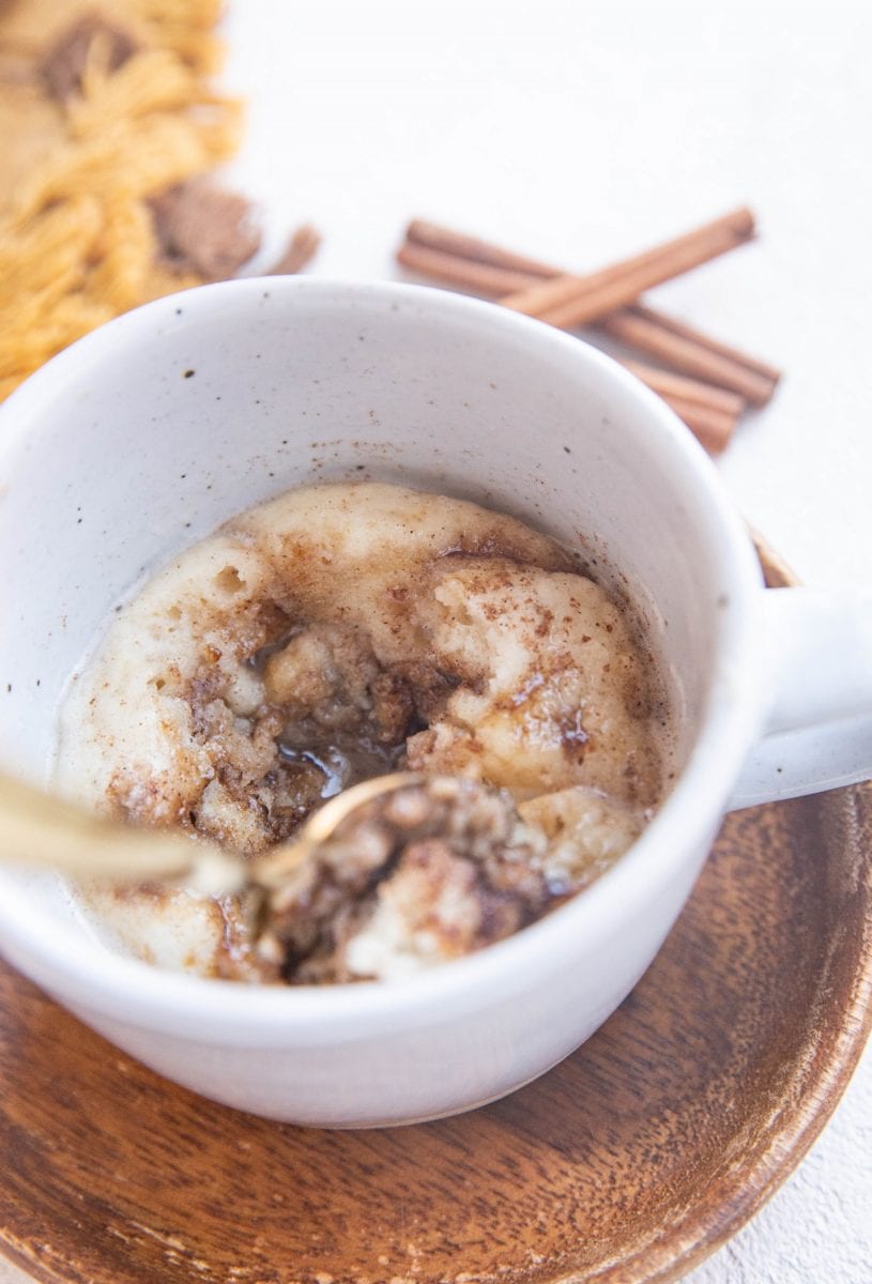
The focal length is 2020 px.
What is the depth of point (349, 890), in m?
0.24
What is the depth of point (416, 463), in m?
0.28
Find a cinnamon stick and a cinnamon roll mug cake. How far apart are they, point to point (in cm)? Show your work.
Cinnamon stick: at (616, 322), depth: about 34.9 cm
Cinnamon roll mug cake: at (354, 704), depth: about 27.5 cm
Offset in the image plane: about 7.6 cm
Depth offset = 34.9 - 27.5 = 7.4 cm
Straight-line distance = sqrt(offset in the image plane^2 + depth offset^2) = sqrt(7.6^2 + 7.4^2) = 10.6 cm
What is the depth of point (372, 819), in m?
0.24
